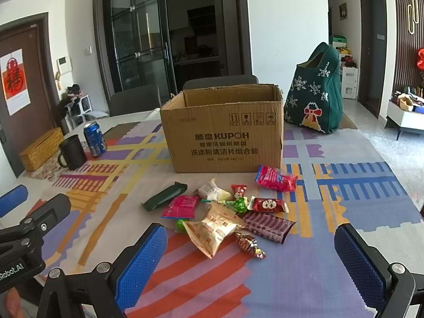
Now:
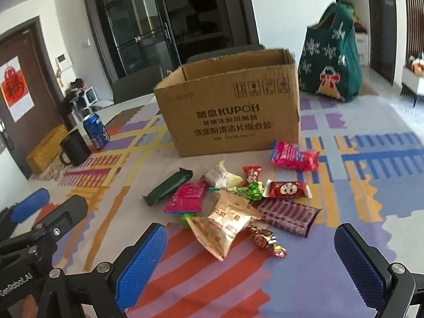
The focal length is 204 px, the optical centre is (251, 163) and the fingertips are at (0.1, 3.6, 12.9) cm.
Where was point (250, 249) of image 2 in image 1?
[235, 251]
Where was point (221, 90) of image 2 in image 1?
[218, 118]
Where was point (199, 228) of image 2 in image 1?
[193, 230]
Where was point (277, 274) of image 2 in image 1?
[257, 272]
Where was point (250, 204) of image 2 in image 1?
[237, 215]
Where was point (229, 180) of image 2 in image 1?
[219, 195]
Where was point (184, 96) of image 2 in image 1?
[186, 119]
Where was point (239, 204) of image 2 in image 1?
[227, 214]
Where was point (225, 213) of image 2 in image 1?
[216, 220]
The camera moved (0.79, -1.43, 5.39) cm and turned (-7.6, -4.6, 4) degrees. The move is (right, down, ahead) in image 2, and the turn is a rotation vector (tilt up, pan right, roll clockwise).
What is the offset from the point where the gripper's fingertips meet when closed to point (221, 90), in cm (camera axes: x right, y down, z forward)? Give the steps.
Same point in image 1: (218, 118)
Lens distortion: small
Without the rotation = (218, 118) rotated by (7.6, 4.6, -4) degrees = (230, 91)
Disparity in x = 230 - 221 = 9 px, too small to triangulate
Estimated depth ≈ 28.6 cm
Right of the camera ≈ -4.3 cm
Down from the camera ≈ -10.9 cm
Offset = (right, down, depth) - fingertips = (-4.3, -10.9, 28.6) - (0.1, 3.6, 12.9) = (-4.4, -14.5, 15.7) cm
Would the fingertips close on that exact spot? no
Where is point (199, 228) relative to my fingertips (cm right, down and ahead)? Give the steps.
Same point in image 1: (193, 230)
Lens distortion: too large to triangulate
Estimated depth ≈ 23.0 cm
Right of the camera ≈ -6.1 cm
Down from the camera ≈ 7.7 cm
Offset = (right, down, depth) - fingertips = (-6.1, 7.7, 23.0) - (0.1, 3.6, 12.9) = (-6.2, 4.1, 10.1) cm
Would the fingertips close on that exact spot? no
